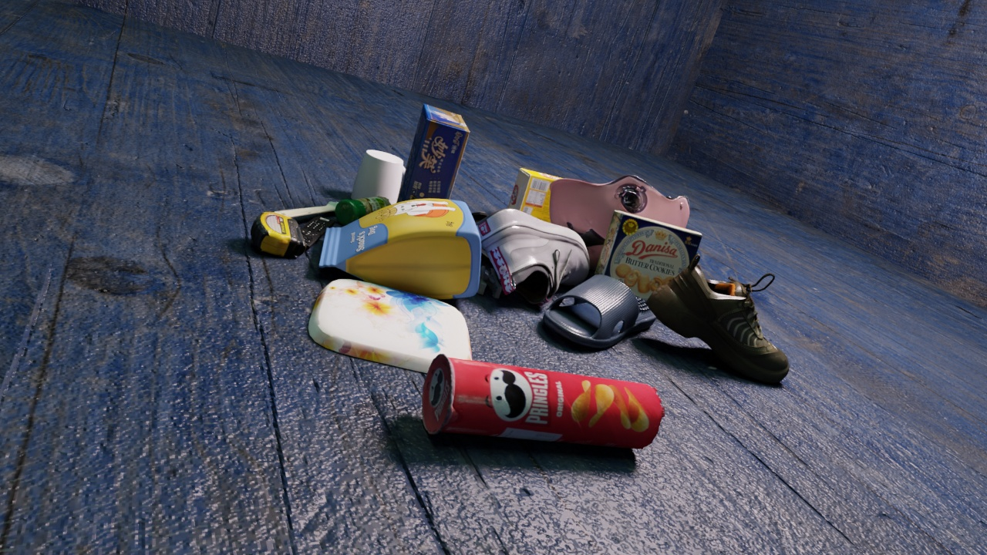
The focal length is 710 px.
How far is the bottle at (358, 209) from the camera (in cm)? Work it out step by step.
Edge pixels: (337, 221), (386, 198)
Real size parallel to the image plane ≈ 8.9 cm
Size in the image = √((386 - 337)² + (221 - 198)²) = 54 px
Depth = focal length × real size / size in the image = 710 × 8.9 / 54 = 117.0 cm
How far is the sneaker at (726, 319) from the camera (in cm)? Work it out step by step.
Edge pixels: (658, 288), (788, 372)
Real size parallel to the image plane ≈ 22.7 cm
Size in the image = √((788 - 658)² + (372 - 288)²) = 155 px
Depth = focal length × real size / size in the image = 710 × 22.7 / 155 = 104.0 cm
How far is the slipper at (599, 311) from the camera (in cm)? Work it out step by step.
Edge pixels: (555, 332), (630, 288)
Real size parallel to the image plane ≈ 12.6 cm
Size in the image = √((630 - 555)² + (332 - 288)²) = 87 px
Depth = focal length × real size / size in the image = 710 × 12.6 / 87 = 102.8 cm
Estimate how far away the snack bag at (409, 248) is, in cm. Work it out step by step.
Edge pixels: (321, 249), (481, 248)
Real size parallel to the image plane ≈ 21.8 cm
Size in the image = √((481 - 321)² + (249 - 248)²) = 160 px
Depth = focal length × real size / size in the image = 710 × 21.8 / 160 = 96.7 cm
